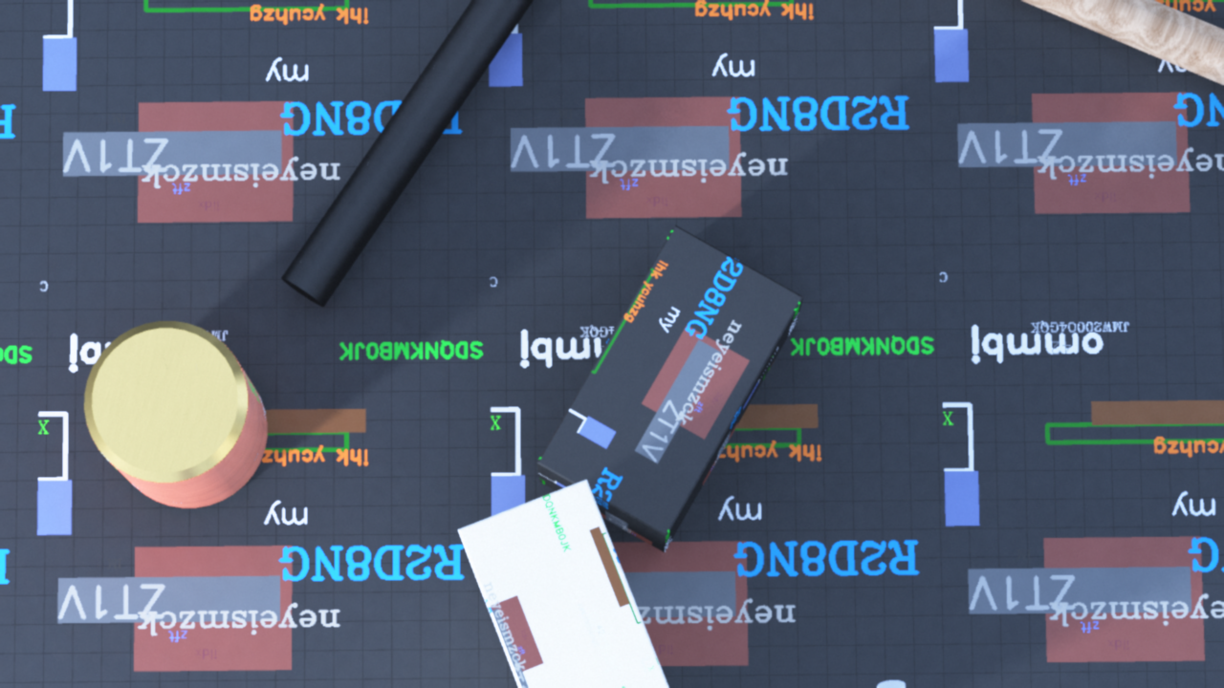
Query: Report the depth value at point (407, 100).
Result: 1.89 m
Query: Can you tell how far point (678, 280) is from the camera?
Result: 1.83 m
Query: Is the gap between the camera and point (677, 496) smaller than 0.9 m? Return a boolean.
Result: False
